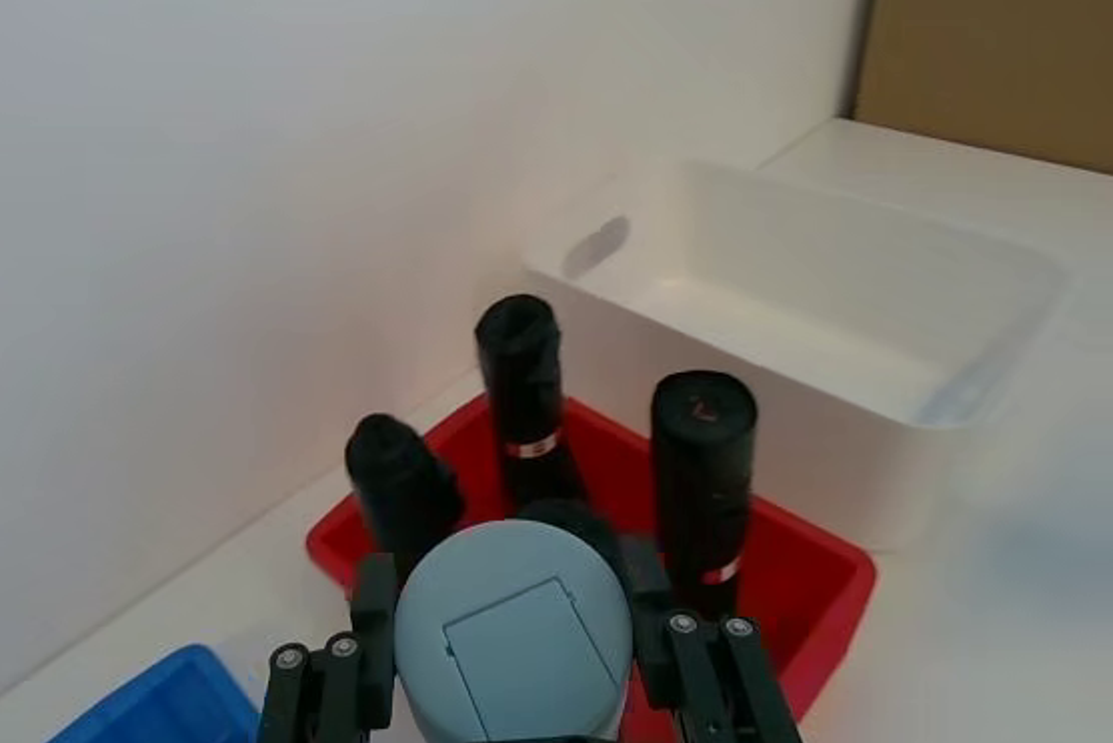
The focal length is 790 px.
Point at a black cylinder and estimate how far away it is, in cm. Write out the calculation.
Location: (701, 409)
Edges: (654, 490), (750, 498)
Size in pixels = √((750 − 654)² + (498 − 490)²) = 96 px
Actual size ≈ 4.1 cm
Depth = focal length × actual size / size in pixels = 790 × 4.1 / 96 = 33.7 cm
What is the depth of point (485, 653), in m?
0.164
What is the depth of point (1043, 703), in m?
0.378
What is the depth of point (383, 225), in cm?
51.4
